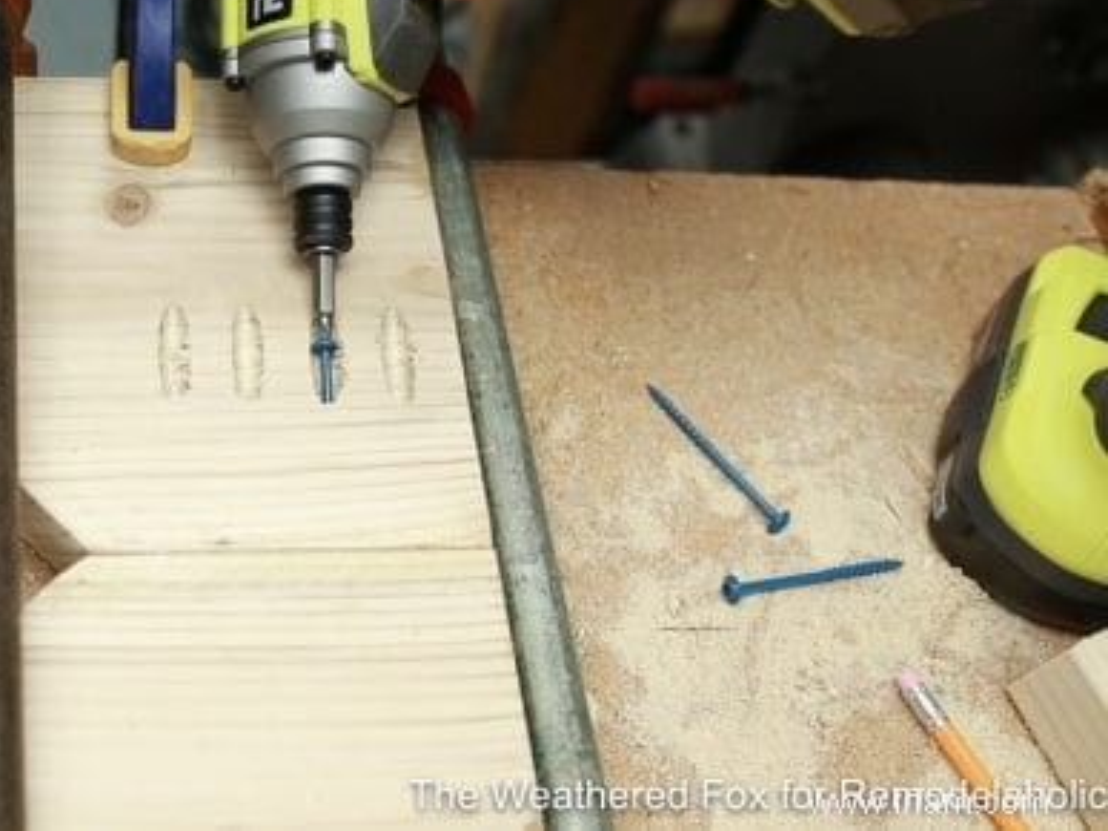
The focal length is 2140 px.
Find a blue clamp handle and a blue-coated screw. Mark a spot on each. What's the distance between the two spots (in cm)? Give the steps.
Blue clamp handle: pixel (153, 24), depth ≈ 76.7 cm
Blue-coated screw: pixel (797, 580), depth ≈ 73.7 cm
Difference in the image plane ≈ 29.7 cm
Depth difference = 76.7 − 73.7 = 3.0 cm
Total distance = √(difference in the image plane² + depth difference²) = √(29.7² + 3.0²) = 29.9 cm
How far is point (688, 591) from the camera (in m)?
0.735
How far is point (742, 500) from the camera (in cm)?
75.8
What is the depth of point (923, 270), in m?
0.828
